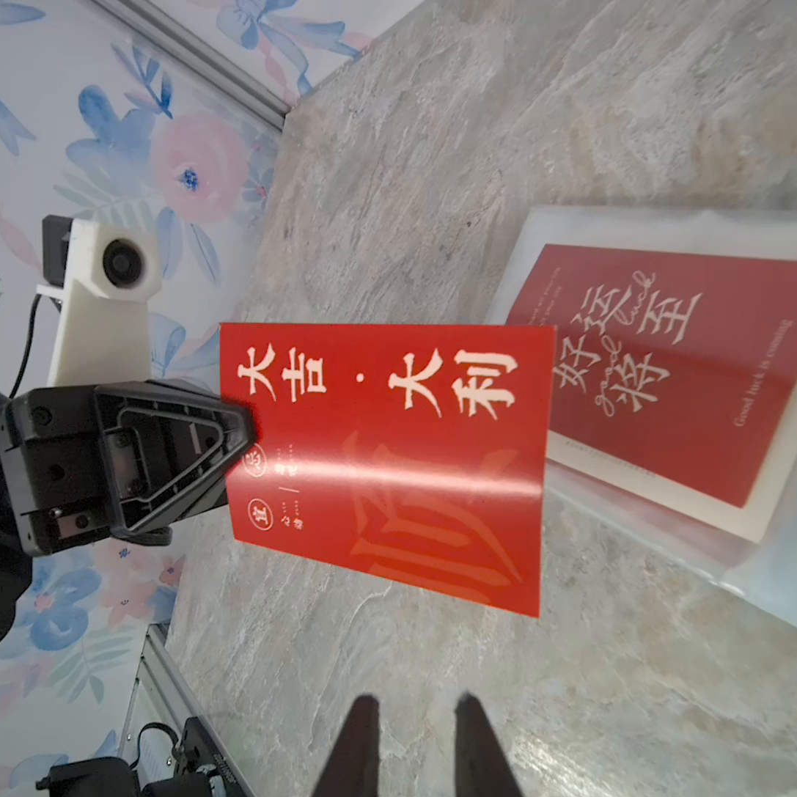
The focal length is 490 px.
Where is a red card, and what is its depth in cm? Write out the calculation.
Position in the image: (390, 478)
Edge pixels: (376, 575), (387, 325)
Size in the image = √((387 − 376)² + (575 − 325)²) = 250 px
Actual size ≈ 8.9 cm
Distance = focal length × actual size ÷ size in the image = 490 × 8.9 ÷ 250 = 17.4 cm
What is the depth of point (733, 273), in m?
0.214
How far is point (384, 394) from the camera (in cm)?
17.7
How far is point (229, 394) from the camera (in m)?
0.210
